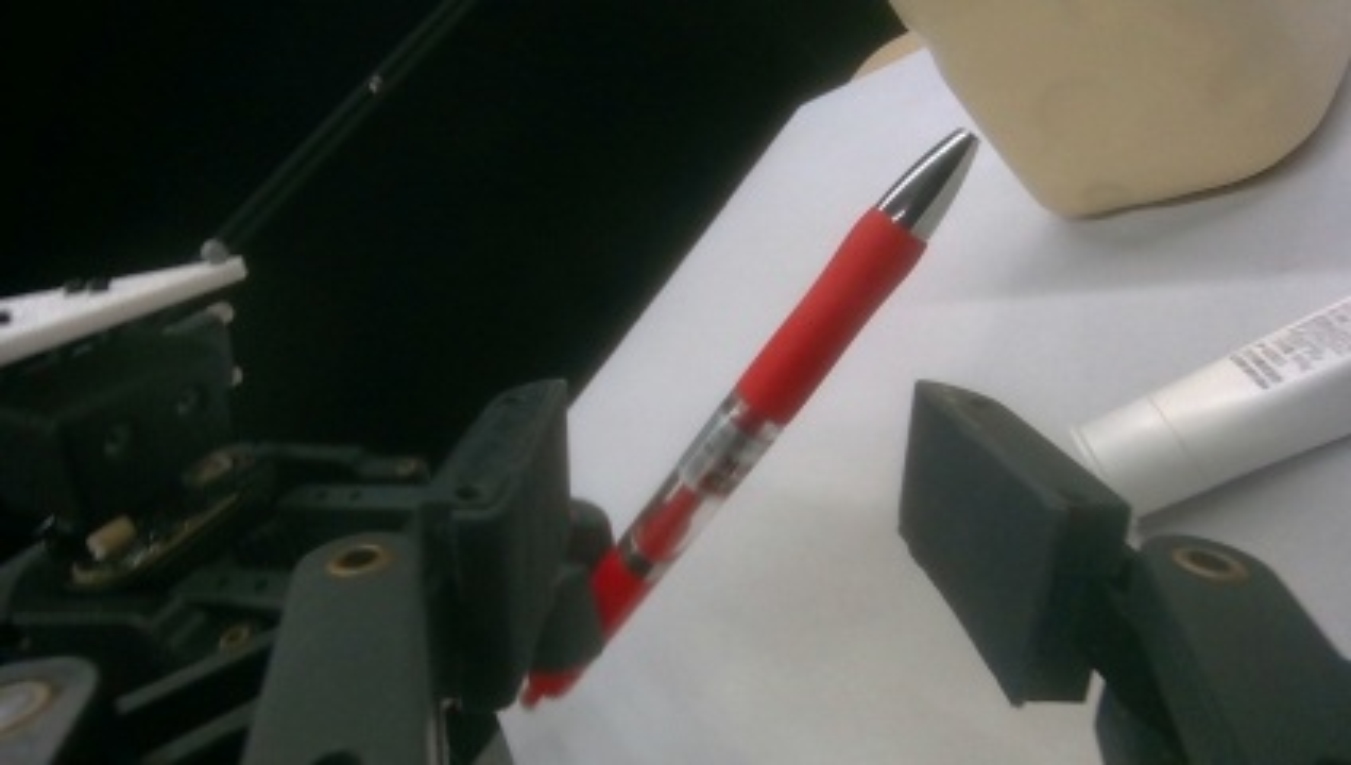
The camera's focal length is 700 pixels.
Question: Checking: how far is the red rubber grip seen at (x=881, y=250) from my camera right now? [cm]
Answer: 10.8 centimeters

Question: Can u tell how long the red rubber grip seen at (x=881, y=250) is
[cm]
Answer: 3.8 centimeters

